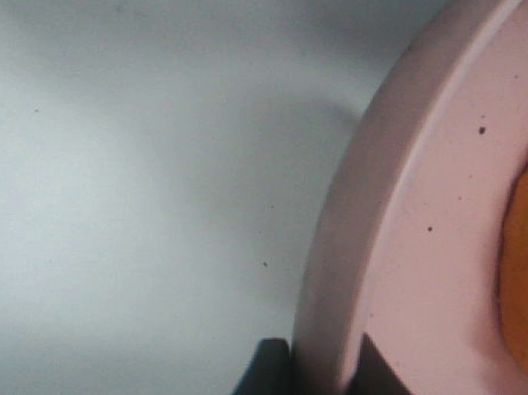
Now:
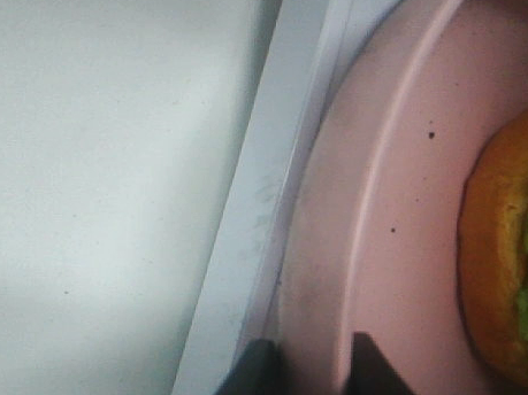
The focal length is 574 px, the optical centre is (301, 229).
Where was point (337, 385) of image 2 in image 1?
moved
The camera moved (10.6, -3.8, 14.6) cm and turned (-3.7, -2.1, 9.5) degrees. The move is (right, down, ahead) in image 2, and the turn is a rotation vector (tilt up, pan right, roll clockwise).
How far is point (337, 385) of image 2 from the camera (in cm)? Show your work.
Same point in image 1: it moved, so can't triangulate
Estimated depth ~ 9.9 cm
